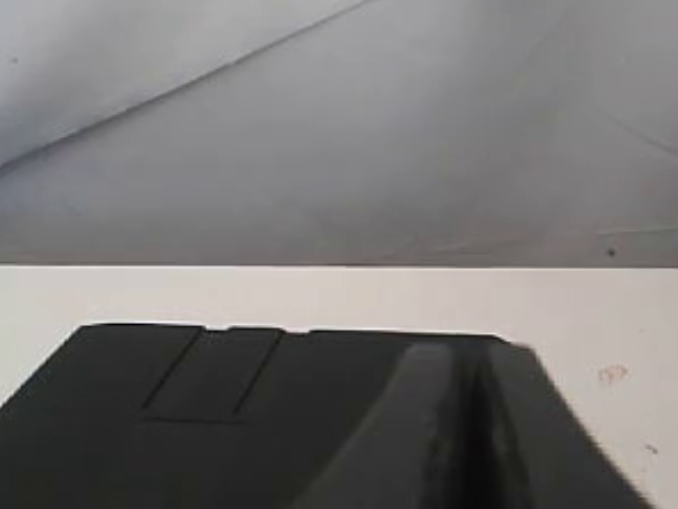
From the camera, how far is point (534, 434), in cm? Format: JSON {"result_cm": 9.5}
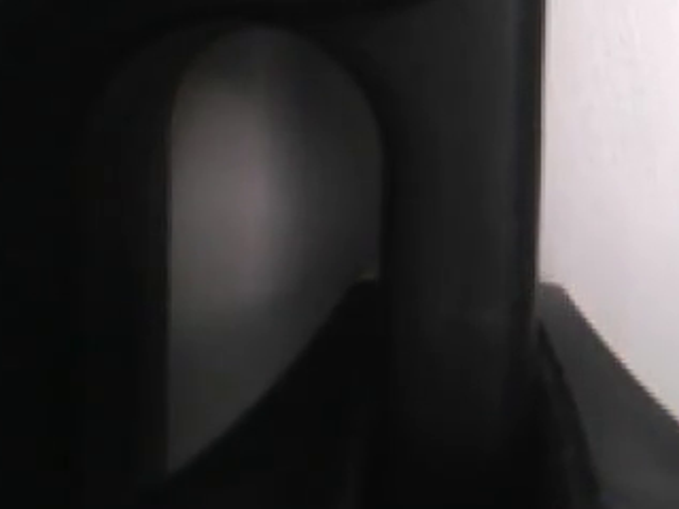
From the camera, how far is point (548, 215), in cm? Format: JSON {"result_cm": 12.0}
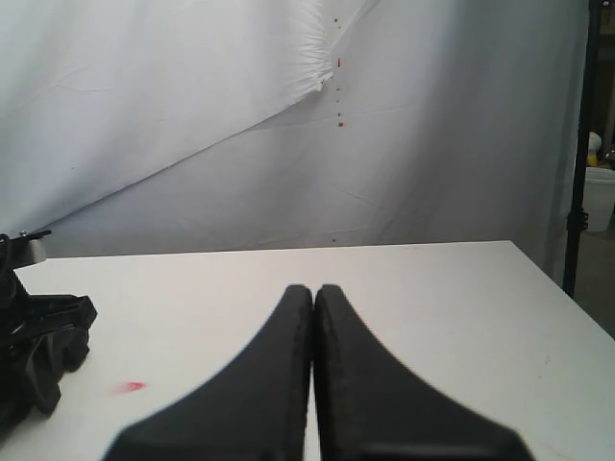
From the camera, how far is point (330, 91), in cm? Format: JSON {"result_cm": 90.2}
